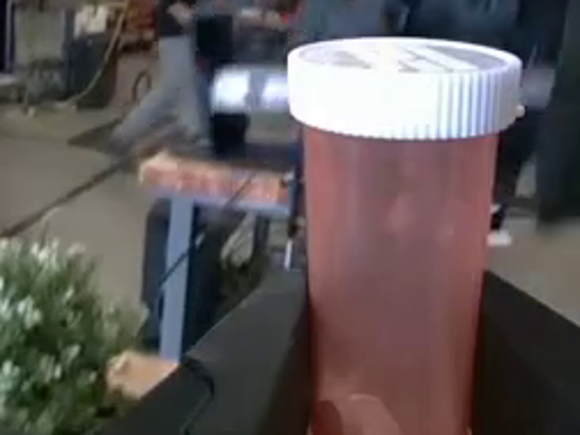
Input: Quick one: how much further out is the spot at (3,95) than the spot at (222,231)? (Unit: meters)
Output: Approximately 3.50 m
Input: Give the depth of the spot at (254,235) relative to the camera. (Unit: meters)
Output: Approximately 2.73 m
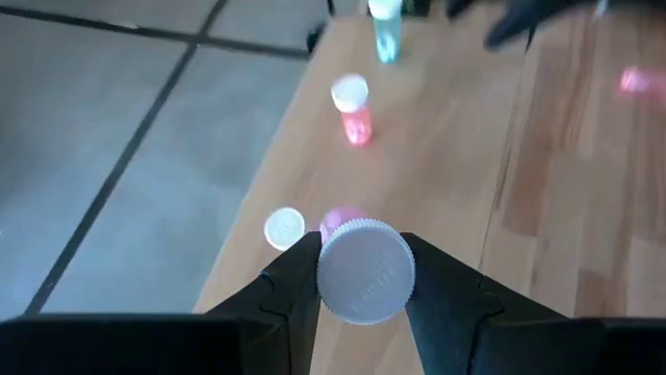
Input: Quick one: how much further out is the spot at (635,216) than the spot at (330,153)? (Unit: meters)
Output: Approximately 0.07 m
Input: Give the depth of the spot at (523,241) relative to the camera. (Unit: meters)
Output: Approximately 0.38 m
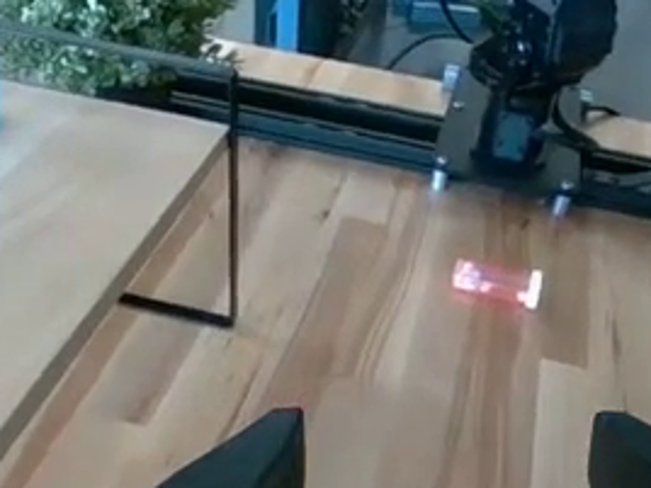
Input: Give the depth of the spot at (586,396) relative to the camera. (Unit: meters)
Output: Approximately 0.49 m
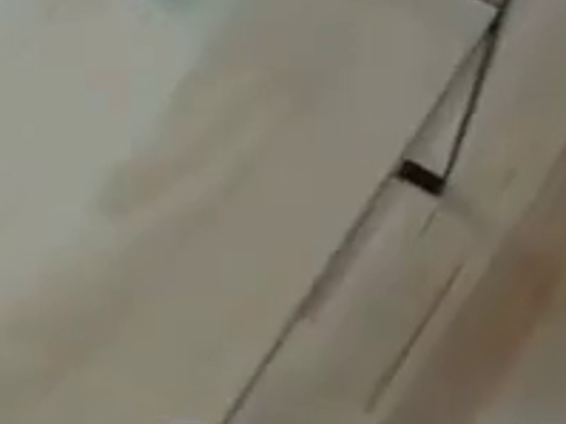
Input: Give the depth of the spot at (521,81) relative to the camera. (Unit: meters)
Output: Approximately 0.50 m
